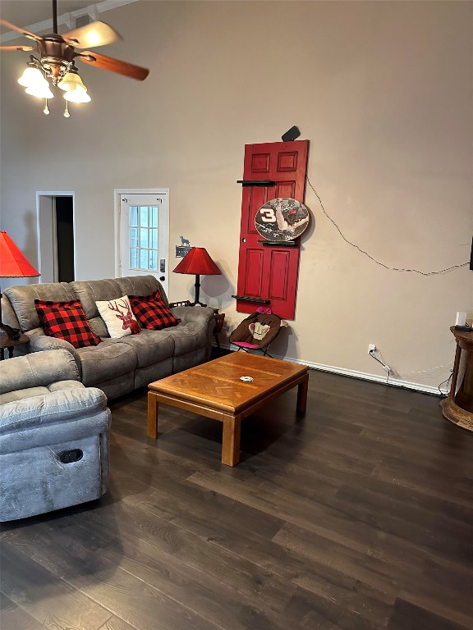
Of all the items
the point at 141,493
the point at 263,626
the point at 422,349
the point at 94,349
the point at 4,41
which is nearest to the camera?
the point at 263,626

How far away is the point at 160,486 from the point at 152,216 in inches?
168

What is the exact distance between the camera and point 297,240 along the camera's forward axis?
193 inches

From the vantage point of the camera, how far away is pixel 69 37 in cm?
285

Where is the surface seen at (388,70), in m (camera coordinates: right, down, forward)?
(1.48, -2.37, 4.22)

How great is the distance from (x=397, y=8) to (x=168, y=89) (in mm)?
2786

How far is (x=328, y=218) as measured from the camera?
186 inches

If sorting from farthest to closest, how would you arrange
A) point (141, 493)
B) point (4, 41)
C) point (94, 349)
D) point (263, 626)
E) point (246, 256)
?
point (4, 41)
point (246, 256)
point (94, 349)
point (141, 493)
point (263, 626)

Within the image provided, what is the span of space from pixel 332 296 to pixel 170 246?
2353 mm

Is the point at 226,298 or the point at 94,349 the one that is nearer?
the point at 94,349

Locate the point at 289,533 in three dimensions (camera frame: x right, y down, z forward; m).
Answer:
(0.27, 1.10, 2.18)

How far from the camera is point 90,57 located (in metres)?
3.05

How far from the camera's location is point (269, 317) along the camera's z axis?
16.5ft

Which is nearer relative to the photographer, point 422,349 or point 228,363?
point 228,363

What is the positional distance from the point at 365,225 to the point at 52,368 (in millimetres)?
3321

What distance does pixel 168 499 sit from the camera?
241 cm

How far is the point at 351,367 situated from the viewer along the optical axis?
477 centimetres

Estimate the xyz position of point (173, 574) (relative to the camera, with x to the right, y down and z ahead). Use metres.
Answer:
(-0.27, 1.12, 1.88)

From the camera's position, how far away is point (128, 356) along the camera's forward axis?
12.1 ft

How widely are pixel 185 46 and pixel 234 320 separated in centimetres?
343

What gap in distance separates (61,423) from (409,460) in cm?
226

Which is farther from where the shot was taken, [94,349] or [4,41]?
[4,41]

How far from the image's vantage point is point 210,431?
10.8 feet
